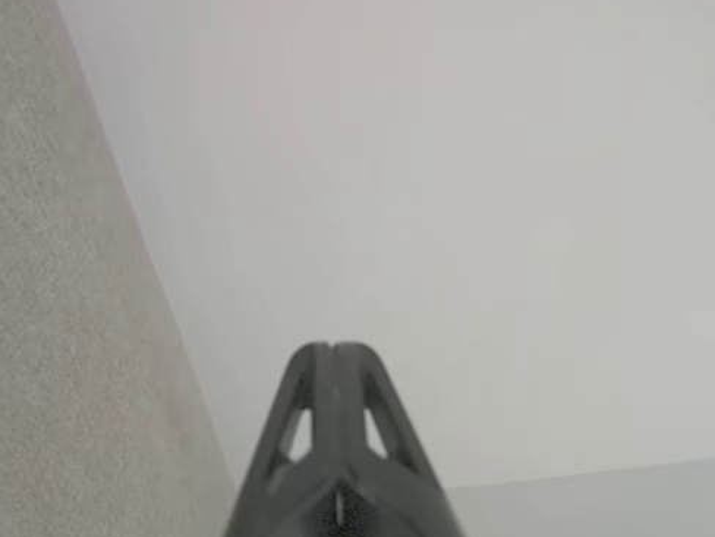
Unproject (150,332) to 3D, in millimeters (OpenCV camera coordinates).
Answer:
(-128, 39, 444)

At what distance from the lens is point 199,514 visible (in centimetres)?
48.5

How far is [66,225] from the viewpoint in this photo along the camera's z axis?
0.344 metres

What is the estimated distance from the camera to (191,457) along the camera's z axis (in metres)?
0.495

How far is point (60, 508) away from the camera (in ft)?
0.981

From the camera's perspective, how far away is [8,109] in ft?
1.000

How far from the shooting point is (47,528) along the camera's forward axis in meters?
0.285

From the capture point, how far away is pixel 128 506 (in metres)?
0.368

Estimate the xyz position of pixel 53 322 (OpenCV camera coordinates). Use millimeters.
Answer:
(-134, 23, 315)

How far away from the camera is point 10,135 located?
0.994 ft

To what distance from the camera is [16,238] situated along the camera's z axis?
29.4cm
